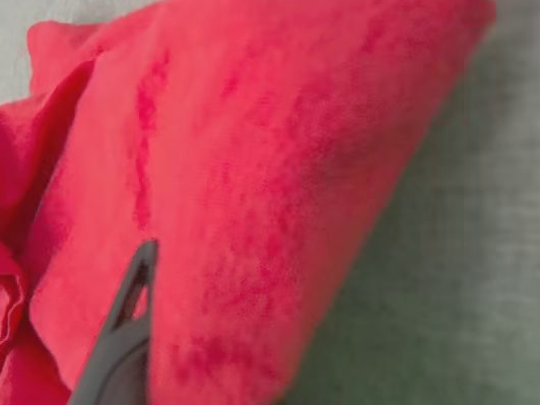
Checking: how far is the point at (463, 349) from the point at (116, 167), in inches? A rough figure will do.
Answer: 4 inches
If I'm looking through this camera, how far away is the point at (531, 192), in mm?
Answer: About 92 millimetres.
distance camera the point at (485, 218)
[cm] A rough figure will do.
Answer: Close to 10 centimetres.
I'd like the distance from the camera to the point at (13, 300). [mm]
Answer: Close to 152 millimetres.
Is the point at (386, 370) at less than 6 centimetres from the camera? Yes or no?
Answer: no
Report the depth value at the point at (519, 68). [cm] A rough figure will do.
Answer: 9 centimetres, roughly.
